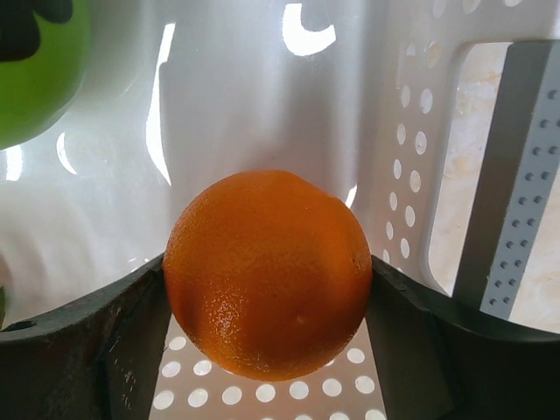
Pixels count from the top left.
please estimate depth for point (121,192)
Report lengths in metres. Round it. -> approx. 0.16 metres
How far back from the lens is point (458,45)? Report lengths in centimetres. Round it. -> approx. 10 centimetres
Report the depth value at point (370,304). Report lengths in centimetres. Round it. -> approx. 13 centimetres
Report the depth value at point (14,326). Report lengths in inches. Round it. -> approx. 3 inches
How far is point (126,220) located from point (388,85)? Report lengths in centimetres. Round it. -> approx. 14 centimetres
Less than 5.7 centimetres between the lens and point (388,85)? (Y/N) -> N
